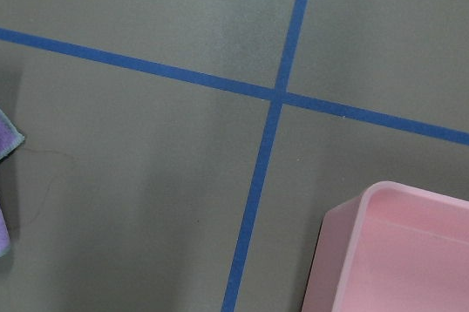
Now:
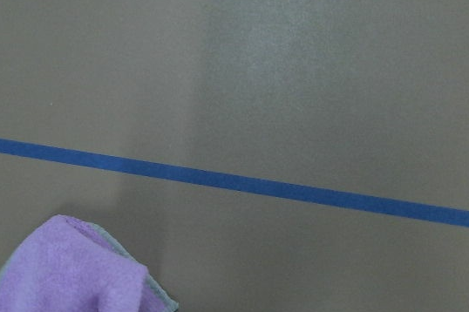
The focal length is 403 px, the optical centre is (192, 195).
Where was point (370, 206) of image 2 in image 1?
[175, 73]
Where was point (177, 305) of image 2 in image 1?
[23, 138]
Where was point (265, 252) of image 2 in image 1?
[95, 103]
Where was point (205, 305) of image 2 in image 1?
[46, 140]
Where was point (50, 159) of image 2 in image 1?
out of view
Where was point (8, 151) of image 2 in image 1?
out of view
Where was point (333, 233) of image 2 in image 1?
[146, 92]
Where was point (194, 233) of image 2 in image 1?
[43, 86]
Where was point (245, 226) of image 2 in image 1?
[82, 83]
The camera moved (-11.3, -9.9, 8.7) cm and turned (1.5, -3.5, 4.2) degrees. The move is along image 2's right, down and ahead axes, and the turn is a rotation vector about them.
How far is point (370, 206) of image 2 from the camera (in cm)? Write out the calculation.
In image 1: (175, 73)
Lens distortion: small
Without the rotation = (175, 73) rotated by (-1.5, 3.5, -4.2) degrees = (191, 85)
Shift in x = 191 − 370 = -179 px
Pixels from centre = 191 − 192 = -1 px
Depth = (focal length × move right − pixels from centre × move ahead) / shift = (403 × (-11.3) − (-1) × 8.7) / (-179) = (-4553.9 − (-8.7)) / (-179) = -4545.2 / (-179) = 25.4 cm
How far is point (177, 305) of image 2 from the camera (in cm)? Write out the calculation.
In image 1: (23, 138)
Lens distortion: small
Without the rotation = (23, 138) rotated by (-1.5, 3.5, -4.2) degrees = (48, 161)
Shift in y = 161 − 305 = -144 px
Pixels from centre = 161 − 195 = -34 px
Depth = (focal length × move down − pixels from centre × move ahead) / shift = (403 × (-9.9) − (-34) × 8.7) / (-144) = (-3989.7 − (-295.8)) / (-144) = -3693.9 / (-144) = 25.7 cm
